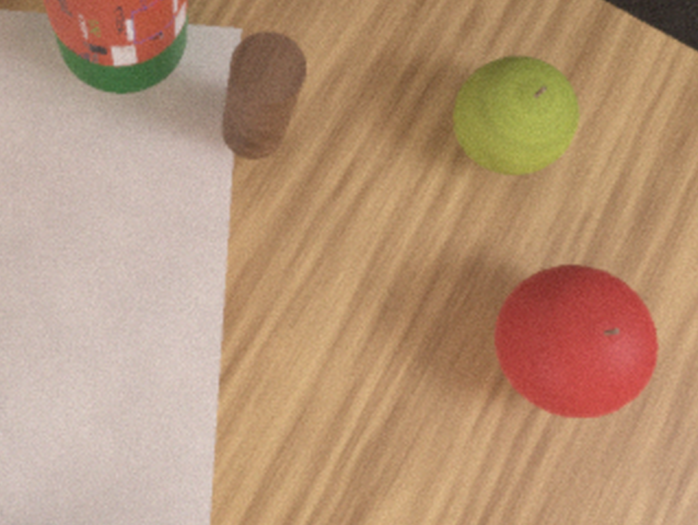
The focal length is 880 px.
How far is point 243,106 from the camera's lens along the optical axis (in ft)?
1.38

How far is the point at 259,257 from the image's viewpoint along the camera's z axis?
485mm

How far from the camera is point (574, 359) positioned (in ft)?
1.43

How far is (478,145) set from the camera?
0.48m

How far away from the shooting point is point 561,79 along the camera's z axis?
477mm

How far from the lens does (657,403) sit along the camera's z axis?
1.679ft

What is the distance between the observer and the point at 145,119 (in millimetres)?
487

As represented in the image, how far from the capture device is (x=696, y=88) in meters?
0.55
